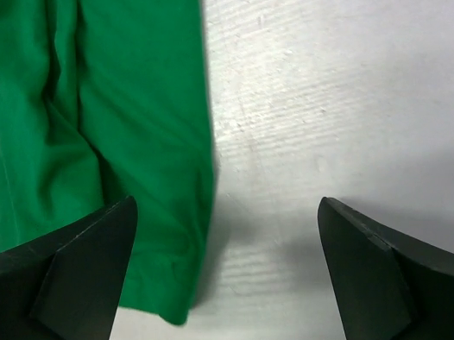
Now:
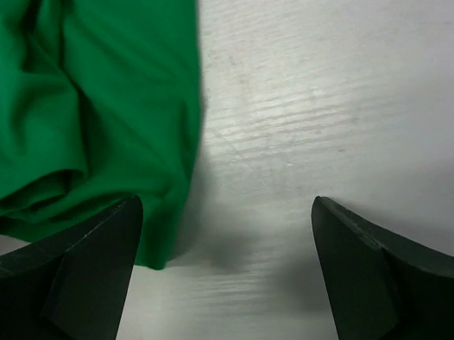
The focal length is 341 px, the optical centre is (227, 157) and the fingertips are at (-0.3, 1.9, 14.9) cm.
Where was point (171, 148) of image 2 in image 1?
[188, 211]
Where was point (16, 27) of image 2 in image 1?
[38, 99]
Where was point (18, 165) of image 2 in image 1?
[46, 228]
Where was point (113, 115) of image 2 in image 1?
[132, 178]
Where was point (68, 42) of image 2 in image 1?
[86, 109]
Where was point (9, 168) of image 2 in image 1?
[39, 231]
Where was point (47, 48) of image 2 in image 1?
[65, 114]
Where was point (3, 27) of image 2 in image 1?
[27, 104]
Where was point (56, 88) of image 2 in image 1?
[78, 156]
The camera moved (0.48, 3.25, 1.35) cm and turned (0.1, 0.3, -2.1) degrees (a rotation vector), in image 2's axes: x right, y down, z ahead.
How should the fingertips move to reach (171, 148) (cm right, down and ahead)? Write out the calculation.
Match in image 1: (188, 211)
Lens distortion: small
With the camera's turn undone = (188, 211) rotated by (-0.1, -0.3, 2.1) degrees = (184, 210)
Shift in y = 210 - 148 = 62 px
Pixels from centre = 210 - 157 = 53 px
Depth = (focal length * move down - pixels from centre * move ahead) / shift = (341 * 3.25 - 53 * 1.35) / 62 = (1108.25 - 71.55) / 62 = 1036.7 / 62 = 16.7 cm
Right of the camera = (x - centre x) * depth / focal length = (171 - 227) * 16.7 / 341 = -2.7 cm
Down from the camera = (y - centre y) * depth / focal length = (148 - 157) * 16.7 / 341 = -0.4 cm
Offset = (right, down, depth) - fingertips = (-2.7, -0.4, 16.7) - (-0.3, 1.9, 14.9) = (-2.4, -2.3, 1.8) cm
If I closed now, would that point be between the fingertips? no
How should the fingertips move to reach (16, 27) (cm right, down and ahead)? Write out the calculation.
Match in image 1: (38, 99)
Lens distortion: small
With the camera's turn undone = (38, 99) rotated by (-0.1, -0.3, 2.1) degrees = (38, 93)
Shift in y = 93 - 27 = 66 px
Pixels from centre = 93 - 157 = -64 px
Depth = (focal length * move down - pixels from centre * move ahead) / shift = (341 * 3.25 - (-64) * 1.35) / 66 = (1108.25 - (-86.4)) / 66 = 1194.65 / 66 = 18.1 cm
Right of the camera ~ -11.3 cm
Down from the camera ~ -7.1 cm
Offset = (right, down, depth) - fingertips = (-11.3, -7.1, 18.1) - (-0.3, 1.9, 14.9) = (-11.0, -9.0, 3.2) cm
If I closed now, would that point be between the fingertips? no
